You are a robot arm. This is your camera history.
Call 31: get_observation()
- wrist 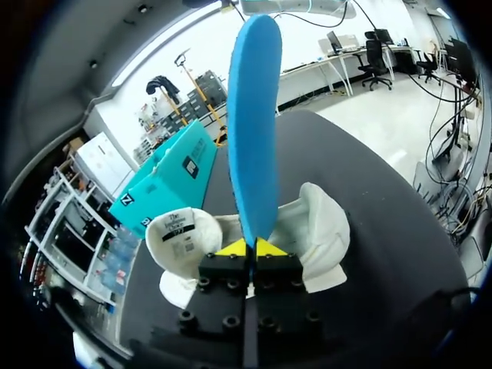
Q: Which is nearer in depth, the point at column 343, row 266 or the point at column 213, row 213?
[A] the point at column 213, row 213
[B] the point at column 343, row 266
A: B
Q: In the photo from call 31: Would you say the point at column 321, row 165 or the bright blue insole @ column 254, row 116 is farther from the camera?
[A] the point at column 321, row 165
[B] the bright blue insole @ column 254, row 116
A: A
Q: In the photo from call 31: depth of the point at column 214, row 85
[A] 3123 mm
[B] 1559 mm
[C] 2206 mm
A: C
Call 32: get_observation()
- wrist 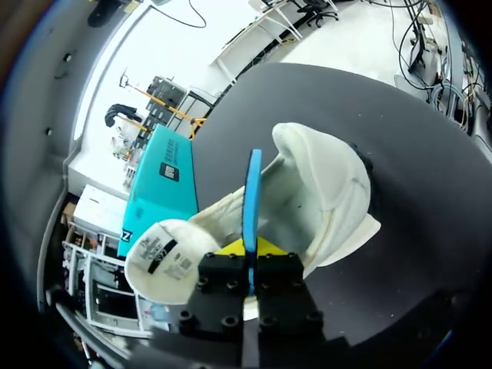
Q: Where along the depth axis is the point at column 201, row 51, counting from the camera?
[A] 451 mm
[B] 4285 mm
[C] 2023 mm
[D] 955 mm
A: C
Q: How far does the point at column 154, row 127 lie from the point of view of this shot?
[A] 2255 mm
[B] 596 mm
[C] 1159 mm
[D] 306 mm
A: A
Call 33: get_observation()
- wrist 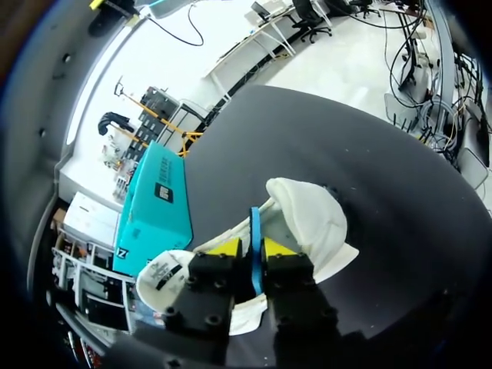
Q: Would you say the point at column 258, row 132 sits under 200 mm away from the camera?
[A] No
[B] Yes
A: A
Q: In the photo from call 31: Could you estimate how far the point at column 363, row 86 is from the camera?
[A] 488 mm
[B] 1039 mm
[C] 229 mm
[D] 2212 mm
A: D
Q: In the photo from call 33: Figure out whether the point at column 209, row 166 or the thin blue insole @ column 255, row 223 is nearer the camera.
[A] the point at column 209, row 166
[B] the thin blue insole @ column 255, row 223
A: B
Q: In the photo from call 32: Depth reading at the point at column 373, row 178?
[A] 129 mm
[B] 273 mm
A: A
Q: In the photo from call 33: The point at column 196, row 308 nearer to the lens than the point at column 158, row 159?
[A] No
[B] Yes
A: B
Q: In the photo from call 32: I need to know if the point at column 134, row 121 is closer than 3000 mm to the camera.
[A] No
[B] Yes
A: B
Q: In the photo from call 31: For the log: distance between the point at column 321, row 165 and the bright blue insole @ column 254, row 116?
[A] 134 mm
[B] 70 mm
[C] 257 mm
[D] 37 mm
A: C
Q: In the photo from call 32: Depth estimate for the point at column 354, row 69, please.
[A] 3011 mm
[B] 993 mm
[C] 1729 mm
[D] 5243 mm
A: B
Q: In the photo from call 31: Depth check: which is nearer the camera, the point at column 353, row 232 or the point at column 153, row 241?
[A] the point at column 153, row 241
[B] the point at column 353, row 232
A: A
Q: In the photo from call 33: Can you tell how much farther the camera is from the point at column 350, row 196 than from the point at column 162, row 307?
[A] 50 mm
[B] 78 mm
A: B
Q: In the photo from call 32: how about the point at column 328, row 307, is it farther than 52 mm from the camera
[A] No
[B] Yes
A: B
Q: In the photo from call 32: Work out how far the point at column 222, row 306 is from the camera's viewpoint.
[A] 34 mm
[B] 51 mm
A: B
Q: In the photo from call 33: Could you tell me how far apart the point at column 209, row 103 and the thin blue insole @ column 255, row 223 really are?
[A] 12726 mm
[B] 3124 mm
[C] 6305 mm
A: B
